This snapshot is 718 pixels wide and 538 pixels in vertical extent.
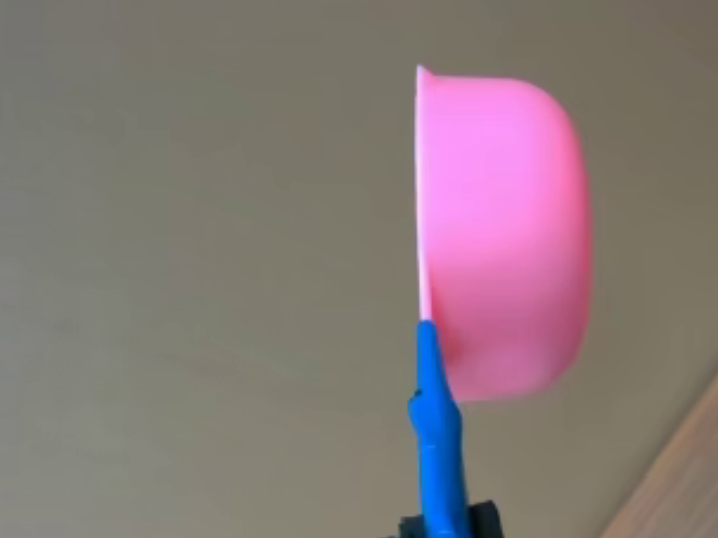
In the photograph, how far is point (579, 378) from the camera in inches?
22.44

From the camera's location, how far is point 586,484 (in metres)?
0.626

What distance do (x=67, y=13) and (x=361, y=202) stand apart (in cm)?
18.4

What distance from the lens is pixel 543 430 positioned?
1.939ft

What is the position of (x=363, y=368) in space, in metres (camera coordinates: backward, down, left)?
(-0.541, 0.070, -0.005)

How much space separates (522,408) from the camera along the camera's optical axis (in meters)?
0.577

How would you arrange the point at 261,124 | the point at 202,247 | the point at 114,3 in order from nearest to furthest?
the point at 114,3
the point at 261,124
the point at 202,247

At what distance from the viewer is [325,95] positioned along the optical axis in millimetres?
445

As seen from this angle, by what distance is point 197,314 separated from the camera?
50.4cm

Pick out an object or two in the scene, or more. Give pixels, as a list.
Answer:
- pink scoop (503,226)

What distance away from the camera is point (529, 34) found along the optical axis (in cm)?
44.0

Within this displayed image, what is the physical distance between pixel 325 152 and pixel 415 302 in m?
0.122

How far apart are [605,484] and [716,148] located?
302 millimetres

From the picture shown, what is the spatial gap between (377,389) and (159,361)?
0.148 meters

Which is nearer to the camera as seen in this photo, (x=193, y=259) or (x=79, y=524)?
(x=193, y=259)

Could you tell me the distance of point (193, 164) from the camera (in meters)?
0.456

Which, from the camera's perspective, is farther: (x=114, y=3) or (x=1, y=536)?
(x=1, y=536)

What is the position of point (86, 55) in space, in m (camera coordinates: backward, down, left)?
(-0.423, -0.110, 0.138)
